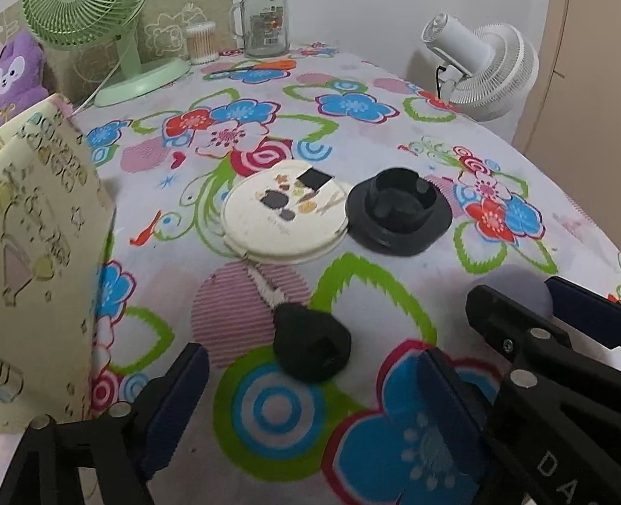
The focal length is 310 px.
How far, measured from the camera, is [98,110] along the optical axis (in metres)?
0.357

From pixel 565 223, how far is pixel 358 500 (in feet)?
0.760

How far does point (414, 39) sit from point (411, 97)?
1.722 feet

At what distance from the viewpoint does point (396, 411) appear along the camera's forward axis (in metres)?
0.106

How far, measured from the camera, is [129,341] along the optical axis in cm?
12.5

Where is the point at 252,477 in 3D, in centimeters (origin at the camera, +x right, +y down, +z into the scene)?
(-2.2, 8.2, 9.0)

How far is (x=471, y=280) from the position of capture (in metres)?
0.146

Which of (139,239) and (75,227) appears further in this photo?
(139,239)

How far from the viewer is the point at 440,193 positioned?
0.182 metres

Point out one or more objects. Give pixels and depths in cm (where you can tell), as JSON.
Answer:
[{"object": "purple plush", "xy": [14, 74]}, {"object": "black-headed key", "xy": [313, 345], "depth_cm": 12.1}, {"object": "white round lid", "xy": [282, 225], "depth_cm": 16.1}, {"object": "bulb", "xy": [521, 283], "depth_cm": 12.3}, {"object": "glass jar", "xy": [263, 21]}]

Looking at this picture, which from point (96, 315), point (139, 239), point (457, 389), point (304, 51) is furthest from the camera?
point (304, 51)

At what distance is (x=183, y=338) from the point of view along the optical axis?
128 millimetres

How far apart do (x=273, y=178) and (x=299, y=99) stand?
0.519 ft

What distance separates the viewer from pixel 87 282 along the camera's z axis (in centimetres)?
12.8

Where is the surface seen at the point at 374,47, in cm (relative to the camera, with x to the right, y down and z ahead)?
(15.6, -50.2, 62.5)

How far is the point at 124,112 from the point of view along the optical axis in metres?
0.324

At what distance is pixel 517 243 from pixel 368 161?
0.118 m

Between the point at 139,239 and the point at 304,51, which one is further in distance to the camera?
the point at 304,51
